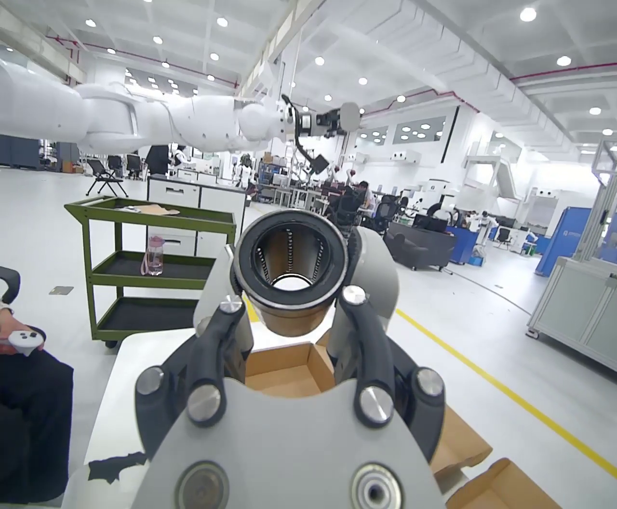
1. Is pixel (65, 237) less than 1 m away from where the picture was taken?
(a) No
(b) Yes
a
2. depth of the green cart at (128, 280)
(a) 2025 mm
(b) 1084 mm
b
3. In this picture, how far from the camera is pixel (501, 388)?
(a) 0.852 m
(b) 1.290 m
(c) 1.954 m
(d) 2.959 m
b
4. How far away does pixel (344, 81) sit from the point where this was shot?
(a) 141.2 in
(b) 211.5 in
b
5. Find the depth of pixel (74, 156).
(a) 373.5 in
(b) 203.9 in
b
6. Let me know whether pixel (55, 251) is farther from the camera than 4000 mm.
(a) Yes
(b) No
b
